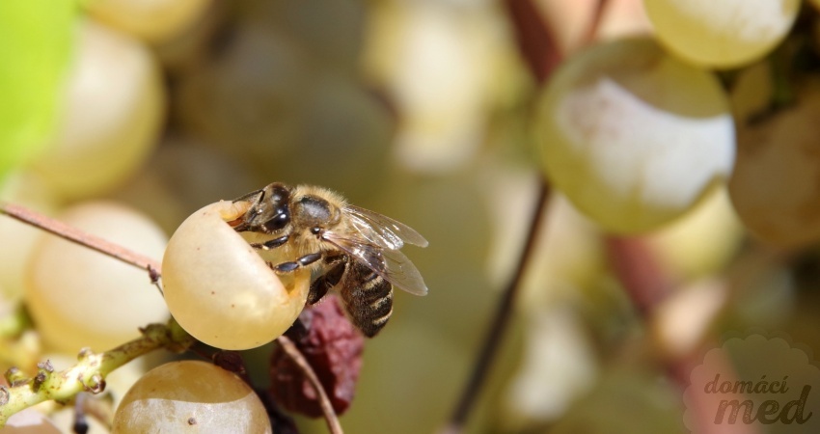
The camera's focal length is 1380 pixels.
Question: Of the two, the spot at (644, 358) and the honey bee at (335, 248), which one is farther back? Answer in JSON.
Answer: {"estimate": "spot at (644, 358)"}

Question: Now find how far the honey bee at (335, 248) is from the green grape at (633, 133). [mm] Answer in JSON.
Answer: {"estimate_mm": 23}

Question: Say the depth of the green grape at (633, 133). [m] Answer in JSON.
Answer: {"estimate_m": 0.098}

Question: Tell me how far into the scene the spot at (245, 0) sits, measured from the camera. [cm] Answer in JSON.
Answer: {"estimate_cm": 12.2}

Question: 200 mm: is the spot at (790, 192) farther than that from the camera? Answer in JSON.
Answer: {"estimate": false}

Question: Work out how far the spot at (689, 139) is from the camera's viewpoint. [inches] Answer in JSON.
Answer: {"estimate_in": 3.9}

